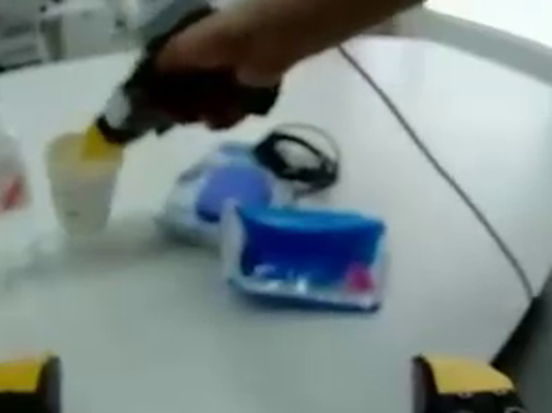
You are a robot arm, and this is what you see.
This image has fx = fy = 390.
estimated depth of the spot at x=332, y=352: 0.27 m
the spot at x=152, y=402 depth value: 0.22 m
the spot at x=486, y=387 camera range: 0.09 m
